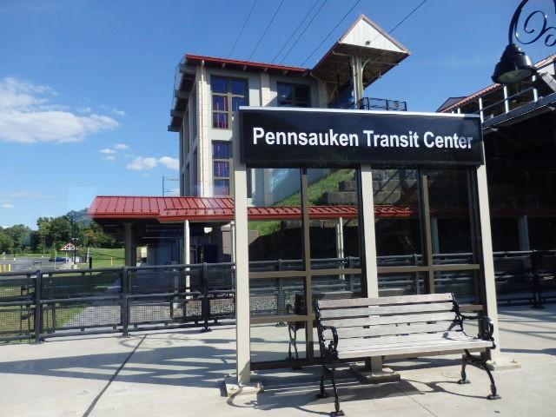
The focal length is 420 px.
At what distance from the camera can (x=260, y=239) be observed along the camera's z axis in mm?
5844

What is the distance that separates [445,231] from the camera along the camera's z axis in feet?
26.7

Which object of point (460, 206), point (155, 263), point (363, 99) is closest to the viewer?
point (460, 206)

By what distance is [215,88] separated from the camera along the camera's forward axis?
75.7 feet

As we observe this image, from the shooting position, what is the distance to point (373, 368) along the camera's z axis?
190 inches

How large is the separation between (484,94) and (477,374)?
456 inches

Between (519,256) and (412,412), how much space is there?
7858 mm

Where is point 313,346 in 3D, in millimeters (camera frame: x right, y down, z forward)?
(406, 1591, 4809)

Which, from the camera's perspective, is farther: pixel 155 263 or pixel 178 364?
pixel 155 263

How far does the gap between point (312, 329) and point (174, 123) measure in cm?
2968

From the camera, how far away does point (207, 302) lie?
27.3 feet

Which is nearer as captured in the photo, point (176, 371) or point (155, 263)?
point (176, 371)

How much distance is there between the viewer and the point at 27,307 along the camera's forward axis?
24.7 feet

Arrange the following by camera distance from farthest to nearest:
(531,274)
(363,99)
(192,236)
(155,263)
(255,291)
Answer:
(155,263) → (363,99) → (192,236) → (531,274) → (255,291)

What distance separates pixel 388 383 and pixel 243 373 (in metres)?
1.63

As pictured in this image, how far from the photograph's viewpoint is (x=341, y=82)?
83.5 feet

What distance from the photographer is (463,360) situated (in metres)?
4.67

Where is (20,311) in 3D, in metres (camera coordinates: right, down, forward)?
(-4.65, 1.86, 7.52)

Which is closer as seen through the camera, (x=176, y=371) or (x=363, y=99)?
(x=176, y=371)

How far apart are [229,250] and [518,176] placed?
11810mm

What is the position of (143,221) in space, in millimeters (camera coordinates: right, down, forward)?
(-4494, 451, 13938)

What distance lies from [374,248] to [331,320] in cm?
109

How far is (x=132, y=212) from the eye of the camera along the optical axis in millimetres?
12352
